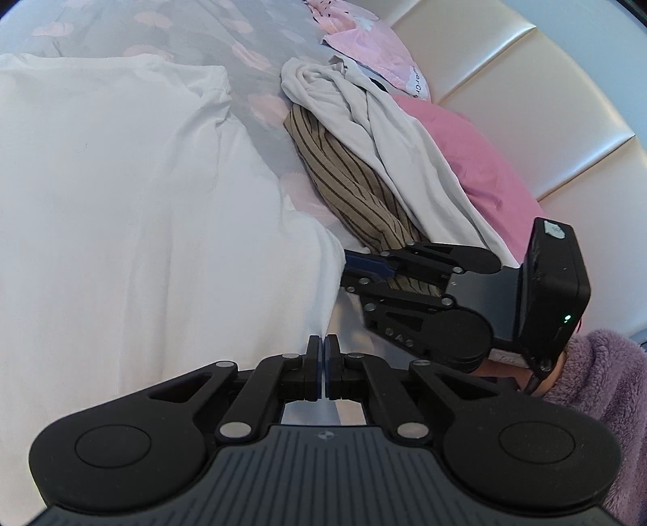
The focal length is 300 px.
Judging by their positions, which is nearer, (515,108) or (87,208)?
(87,208)

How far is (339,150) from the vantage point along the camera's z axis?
0.33 metres

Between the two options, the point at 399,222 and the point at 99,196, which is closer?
the point at 99,196

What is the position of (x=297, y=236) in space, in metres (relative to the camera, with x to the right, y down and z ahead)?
(-0.021, -0.026, 0.228)

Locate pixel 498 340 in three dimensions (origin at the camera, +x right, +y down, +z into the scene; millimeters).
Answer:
(109, 44, 165)

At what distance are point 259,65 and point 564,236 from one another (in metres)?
0.45

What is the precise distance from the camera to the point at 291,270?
0.22 metres

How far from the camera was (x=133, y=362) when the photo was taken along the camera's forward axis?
5.56 inches

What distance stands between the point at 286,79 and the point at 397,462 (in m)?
0.45

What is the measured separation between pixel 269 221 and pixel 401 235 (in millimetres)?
151

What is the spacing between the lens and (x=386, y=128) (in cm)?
34.6

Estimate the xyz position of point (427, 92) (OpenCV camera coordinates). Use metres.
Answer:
(0.343, -0.597, 0.851)

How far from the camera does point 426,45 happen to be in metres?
0.86

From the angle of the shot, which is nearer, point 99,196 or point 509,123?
point 99,196

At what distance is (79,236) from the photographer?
147 millimetres

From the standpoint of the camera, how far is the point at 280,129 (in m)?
0.33

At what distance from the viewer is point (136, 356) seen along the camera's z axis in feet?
0.47

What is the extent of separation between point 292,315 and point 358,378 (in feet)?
0.36

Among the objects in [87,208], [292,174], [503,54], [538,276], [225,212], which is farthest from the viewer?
[503,54]

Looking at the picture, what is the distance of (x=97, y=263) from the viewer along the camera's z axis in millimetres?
150

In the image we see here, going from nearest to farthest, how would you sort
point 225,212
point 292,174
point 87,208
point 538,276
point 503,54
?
1. point 538,276
2. point 87,208
3. point 225,212
4. point 292,174
5. point 503,54

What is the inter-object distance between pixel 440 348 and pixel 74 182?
0.28 meters

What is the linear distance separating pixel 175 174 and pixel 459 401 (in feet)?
0.78
